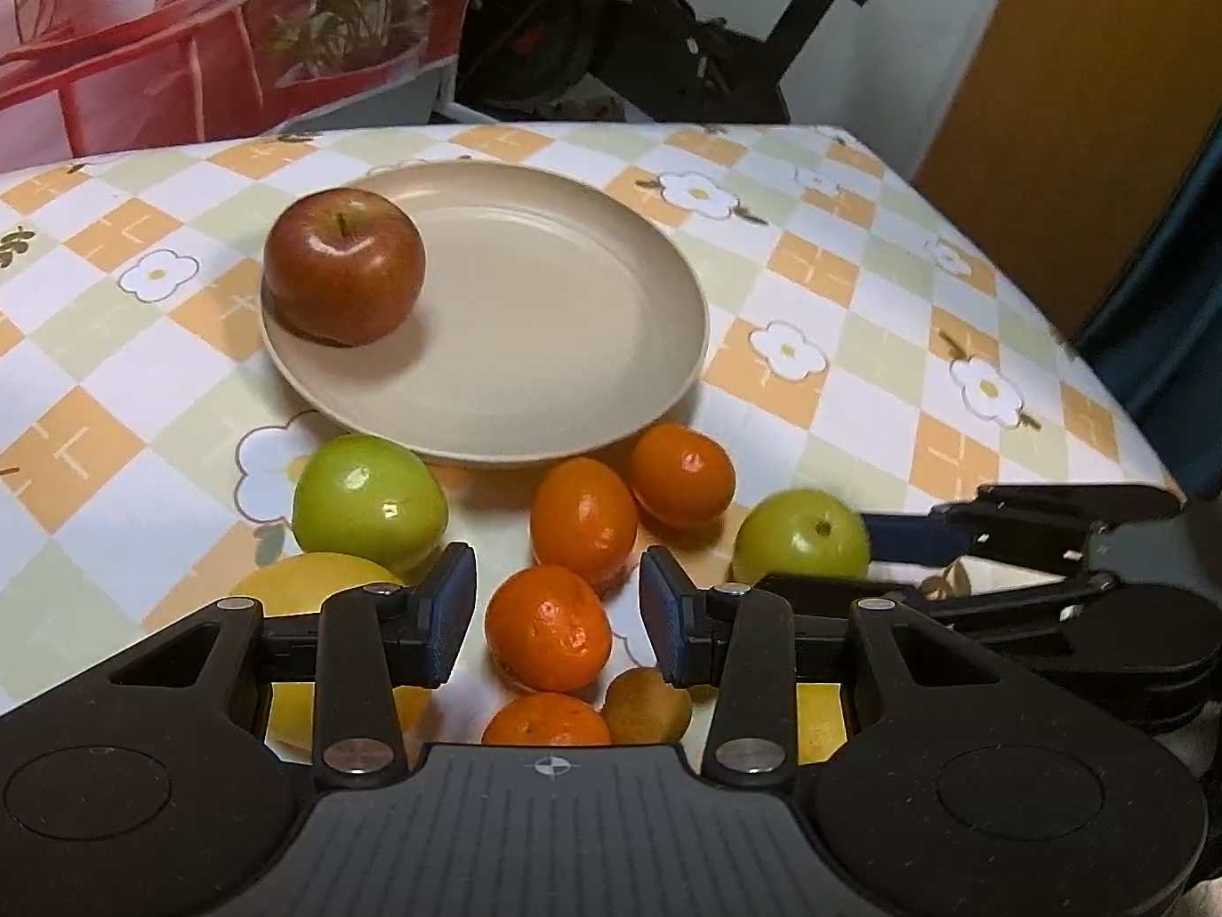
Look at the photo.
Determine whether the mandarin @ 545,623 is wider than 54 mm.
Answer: Nope
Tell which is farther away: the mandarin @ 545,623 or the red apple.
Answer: The red apple
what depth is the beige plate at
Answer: Roughly 300 mm
